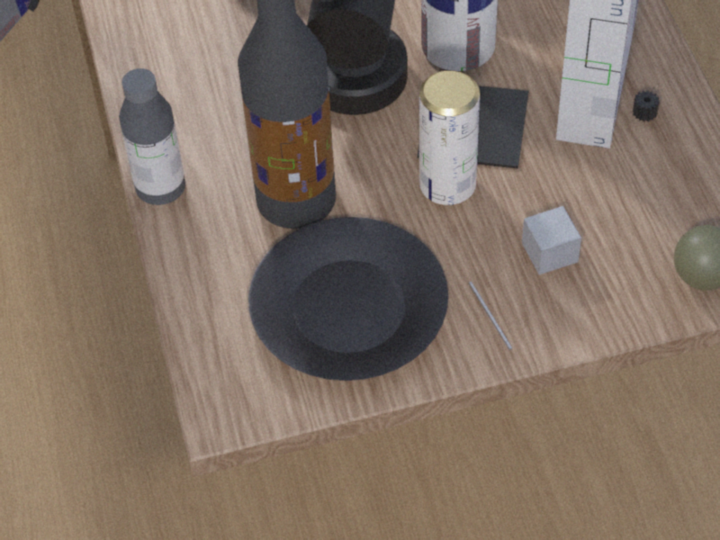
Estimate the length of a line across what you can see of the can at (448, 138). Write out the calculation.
Actual span ≈ 5.2 cm
Edges: (419, 138), (477, 138)
Span in the image = 477 - 419 = 58 px
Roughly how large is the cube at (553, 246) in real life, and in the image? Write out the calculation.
Actual span ≈ 5.2 cm
Edges: (542, 212), (560, 267)
Span in the image = √((560 - 542)² + (267 - 212)²) = 58 px
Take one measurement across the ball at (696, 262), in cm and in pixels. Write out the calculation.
Actual span ≈ 5.4 cm
Edges: (696, 227), (696, 288)
Span in the image = 288 - 227 = 61 px
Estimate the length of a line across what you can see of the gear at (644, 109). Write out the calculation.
Actual span ≈ 2.9 cm
Edges: (643, 120), (648, 91)
Span in the image = √((648 - 643)² + (120 - 91)²) = 29 px
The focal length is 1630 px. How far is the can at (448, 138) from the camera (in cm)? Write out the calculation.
Depth = focal length · actual span / span in the image = 1630 · 5.2 / 58 = 146.1 cm
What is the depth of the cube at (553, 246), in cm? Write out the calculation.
Depth = focal length · actual span / span in the image = 1630 · 5.2 / 58 = 146.1 cm
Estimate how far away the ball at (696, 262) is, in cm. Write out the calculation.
Depth = focal length · actual span / span in the image = 1630 · 5.4 / 61 = 144.3 cm
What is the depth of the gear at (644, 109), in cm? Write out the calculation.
Depth = focal length · actual span / span in the image = 1630 · 2.9 / 29 = 163.0 cm
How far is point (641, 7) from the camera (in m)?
1.67
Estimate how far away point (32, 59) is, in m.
2.69
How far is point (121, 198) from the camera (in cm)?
251.5
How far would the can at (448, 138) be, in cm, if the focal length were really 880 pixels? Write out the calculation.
Depth = focal length · actual span / span in the image = 880 · 5.2 / 58 = 78.9 cm
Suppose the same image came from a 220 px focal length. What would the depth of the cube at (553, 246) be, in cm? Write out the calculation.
Depth = focal length · actual span / span in the image = 220 · 5.2 / 58 = 19.7 cm
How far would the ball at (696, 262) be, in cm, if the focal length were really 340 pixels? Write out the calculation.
Depth = focal length · actual span / span in the image = 340 · 5.4 / 61 = 30.1 cm
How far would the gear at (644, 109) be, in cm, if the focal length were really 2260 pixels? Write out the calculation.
Depth = focal length · actual span / span in the image = 2260 · 2.9 / 29 = 226.0 cm
